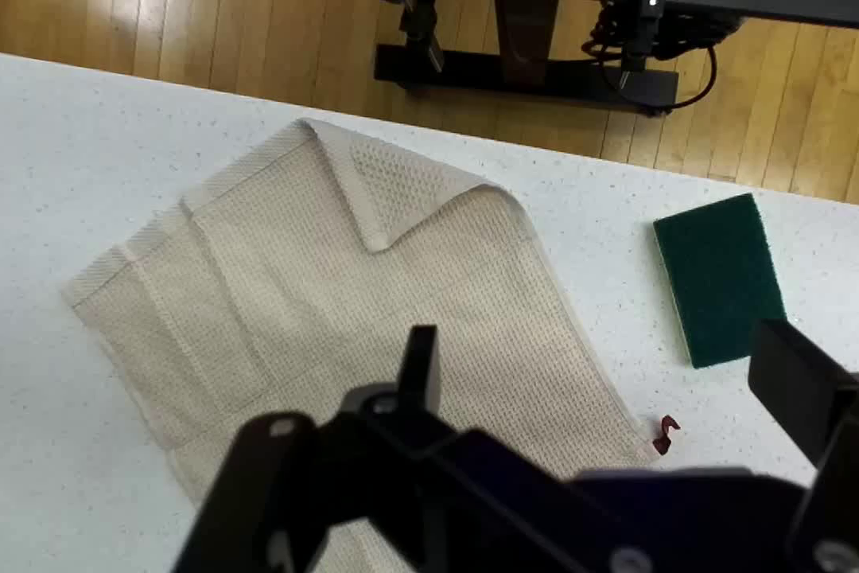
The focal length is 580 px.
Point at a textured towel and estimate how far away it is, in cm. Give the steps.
Pixel: (253, 305)
Endpoints: (177, 475), (540, 249)
Span in the image = √((540 − 177)² + (475 − 249)²) = 428 px
True span ≈ 33.2 cm
Depth = focal length × true span ÷ span in the image = 580 × 33.2 ÷ 428 = 45.0 cm
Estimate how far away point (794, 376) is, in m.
0.136
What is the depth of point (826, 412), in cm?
12.1
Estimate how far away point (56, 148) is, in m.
0.435
